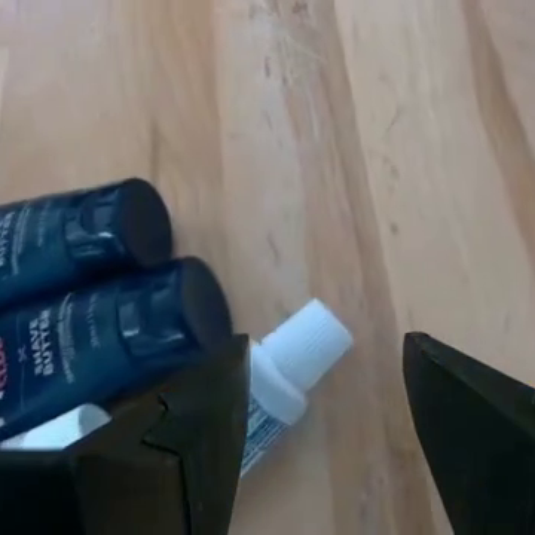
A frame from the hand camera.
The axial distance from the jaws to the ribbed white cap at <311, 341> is 0.9 cm.
